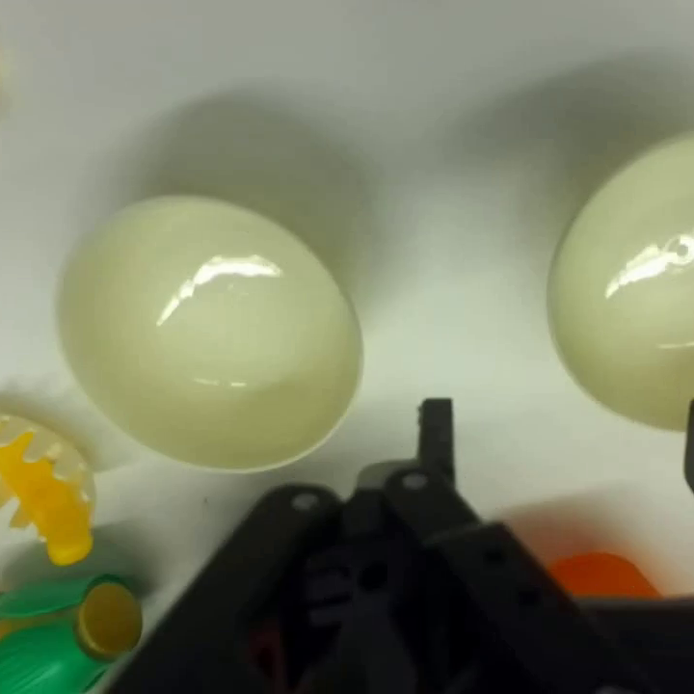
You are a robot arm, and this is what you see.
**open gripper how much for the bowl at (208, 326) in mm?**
approx. 84mm

